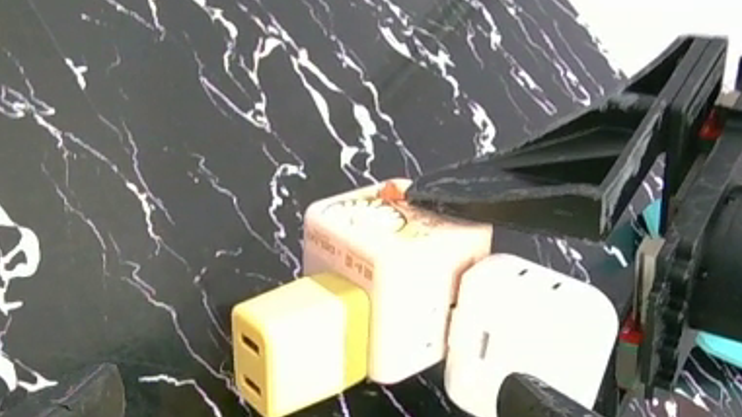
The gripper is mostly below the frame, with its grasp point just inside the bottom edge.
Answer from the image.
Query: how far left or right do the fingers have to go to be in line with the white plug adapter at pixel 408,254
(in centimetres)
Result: 3.1 to the right
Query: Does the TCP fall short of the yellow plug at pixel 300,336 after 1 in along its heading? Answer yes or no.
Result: yes
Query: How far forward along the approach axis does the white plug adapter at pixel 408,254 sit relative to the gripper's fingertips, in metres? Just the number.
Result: 0.102
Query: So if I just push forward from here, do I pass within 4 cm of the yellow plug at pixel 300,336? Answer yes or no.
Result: no
